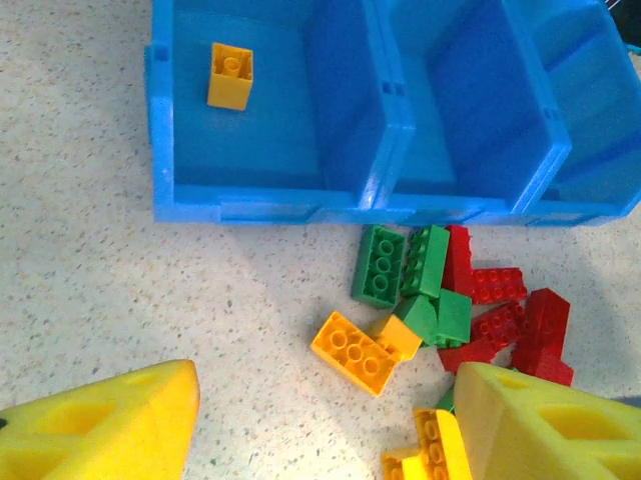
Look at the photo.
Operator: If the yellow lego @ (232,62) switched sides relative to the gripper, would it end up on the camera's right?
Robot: Yes
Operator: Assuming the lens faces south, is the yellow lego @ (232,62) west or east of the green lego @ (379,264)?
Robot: East
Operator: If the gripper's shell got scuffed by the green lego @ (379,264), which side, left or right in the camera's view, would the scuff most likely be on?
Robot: Right
